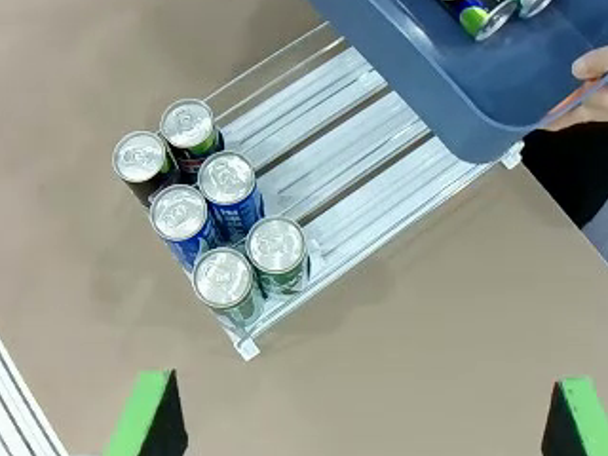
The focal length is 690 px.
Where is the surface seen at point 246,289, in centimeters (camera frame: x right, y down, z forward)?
(-5.0, 5.3, 58.0)

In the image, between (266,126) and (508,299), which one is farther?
(266,126)

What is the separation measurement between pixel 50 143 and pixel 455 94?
0.507m

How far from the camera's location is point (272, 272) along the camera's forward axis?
23.18 inches

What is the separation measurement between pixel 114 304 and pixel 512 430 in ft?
1.450

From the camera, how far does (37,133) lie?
784 mm

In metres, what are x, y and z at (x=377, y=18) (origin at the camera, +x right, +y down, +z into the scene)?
(0.056, -0.164, 0.517)

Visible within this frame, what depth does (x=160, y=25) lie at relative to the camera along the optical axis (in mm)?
821

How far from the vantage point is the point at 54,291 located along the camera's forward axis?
2.388 ft

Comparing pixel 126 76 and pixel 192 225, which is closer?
pixel 192 225

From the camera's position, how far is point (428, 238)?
73.2 centimetres

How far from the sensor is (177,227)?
0.596 meters

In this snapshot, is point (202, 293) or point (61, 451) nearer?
point (202, 293)

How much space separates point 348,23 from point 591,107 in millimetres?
220

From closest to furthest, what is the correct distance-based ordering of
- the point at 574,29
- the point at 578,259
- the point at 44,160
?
the point at 574,29
the point at 578,259
the point at 44,160

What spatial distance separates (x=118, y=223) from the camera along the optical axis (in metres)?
0.748

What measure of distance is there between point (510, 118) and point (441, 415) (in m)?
0.314

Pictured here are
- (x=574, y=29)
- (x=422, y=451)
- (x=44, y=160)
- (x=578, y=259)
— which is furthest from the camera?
(x=44, y=160)

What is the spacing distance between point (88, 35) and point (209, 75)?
0.177 m

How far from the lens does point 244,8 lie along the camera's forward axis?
2.703 ft

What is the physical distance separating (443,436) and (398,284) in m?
0.167

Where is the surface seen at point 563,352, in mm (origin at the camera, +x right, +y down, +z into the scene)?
(277, 136, 693)

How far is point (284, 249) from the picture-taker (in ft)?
1.931
